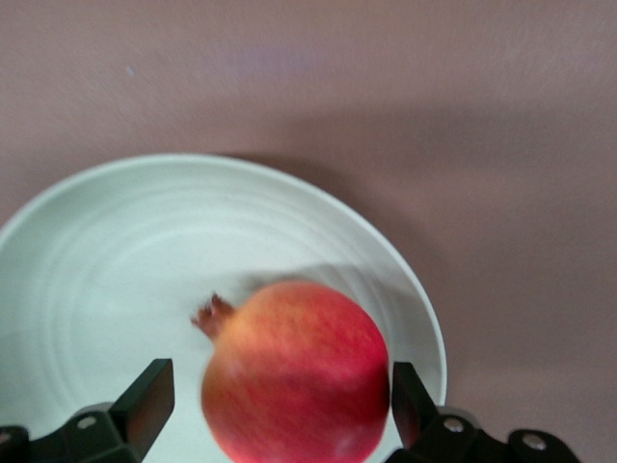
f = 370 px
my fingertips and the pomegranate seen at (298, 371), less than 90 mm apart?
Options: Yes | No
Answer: Yes
